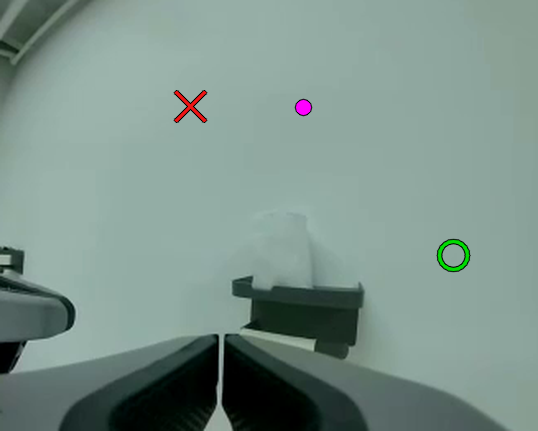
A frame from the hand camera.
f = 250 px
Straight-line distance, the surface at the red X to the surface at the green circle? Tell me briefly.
About 53.7 cm.
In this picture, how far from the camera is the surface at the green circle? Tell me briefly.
Estimated at 29.6 cm.
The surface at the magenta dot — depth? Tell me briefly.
40.6 cm or so.
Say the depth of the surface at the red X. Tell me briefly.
Roughly 49.1 cm.
